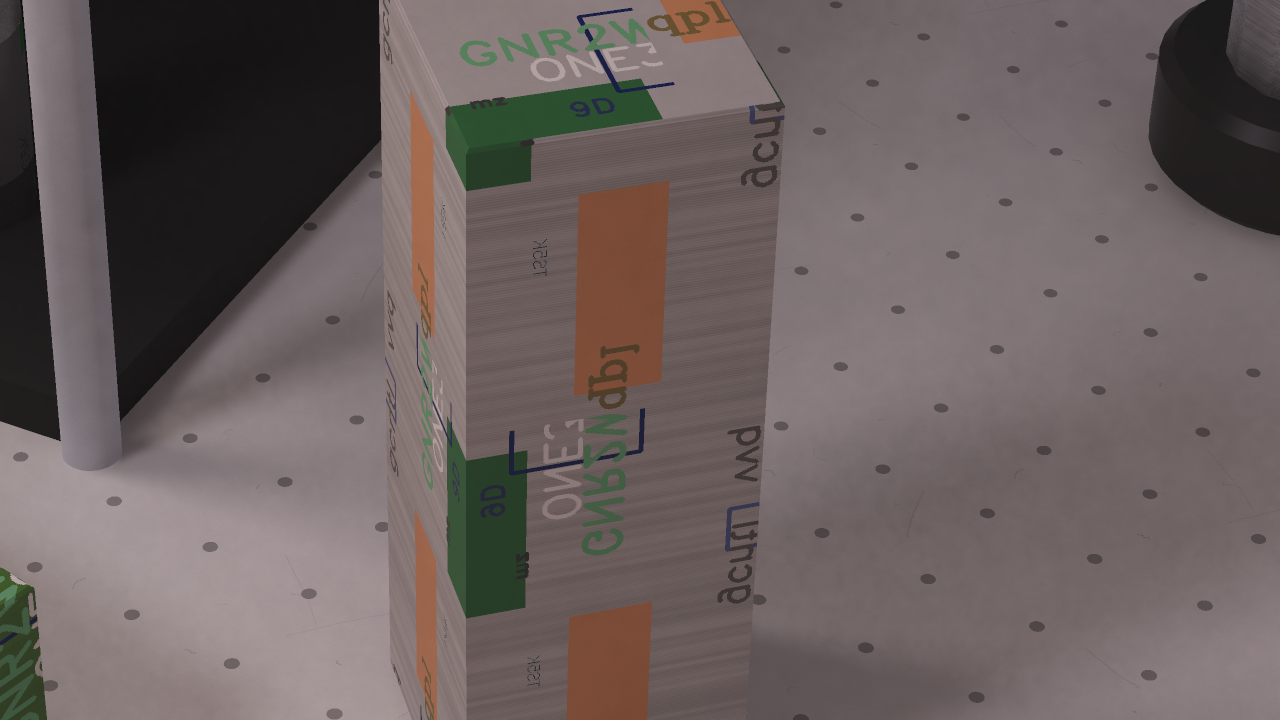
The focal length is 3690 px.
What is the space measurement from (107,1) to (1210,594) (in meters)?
0.394

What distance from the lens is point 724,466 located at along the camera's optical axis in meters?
0.810

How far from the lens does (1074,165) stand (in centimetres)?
109.6

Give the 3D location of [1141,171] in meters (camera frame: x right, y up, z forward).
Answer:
(0.149, 0.056, 1.095)

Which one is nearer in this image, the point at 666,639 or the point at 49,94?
the point at 666,639

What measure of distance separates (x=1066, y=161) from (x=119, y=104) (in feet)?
0.919

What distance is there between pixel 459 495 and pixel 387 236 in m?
0.067

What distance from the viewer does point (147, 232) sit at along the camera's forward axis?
3.384ft

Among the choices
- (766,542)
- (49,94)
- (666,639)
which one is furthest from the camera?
(766,542)

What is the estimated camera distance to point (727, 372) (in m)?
0.794

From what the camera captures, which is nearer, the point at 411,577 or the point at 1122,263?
the point at 411,577

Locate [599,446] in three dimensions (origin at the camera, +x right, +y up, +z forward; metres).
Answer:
(-0.009, -0.019, 0.796)

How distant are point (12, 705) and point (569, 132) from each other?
0.207 metres

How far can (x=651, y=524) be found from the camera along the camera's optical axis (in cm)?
81.4

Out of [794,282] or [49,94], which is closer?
[49,94]

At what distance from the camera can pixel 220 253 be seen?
3.362 feet

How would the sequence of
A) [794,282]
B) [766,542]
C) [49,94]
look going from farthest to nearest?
[794,282], [766,542], [49,94]

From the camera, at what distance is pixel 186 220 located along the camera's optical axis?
1.036 m

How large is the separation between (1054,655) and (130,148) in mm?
316

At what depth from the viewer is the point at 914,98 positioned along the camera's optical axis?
3.681 feet

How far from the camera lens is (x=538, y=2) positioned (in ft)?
2.564

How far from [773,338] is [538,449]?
24.3 centimetres

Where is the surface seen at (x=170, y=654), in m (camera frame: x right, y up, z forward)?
(-0.117, -0.073, 0.917)
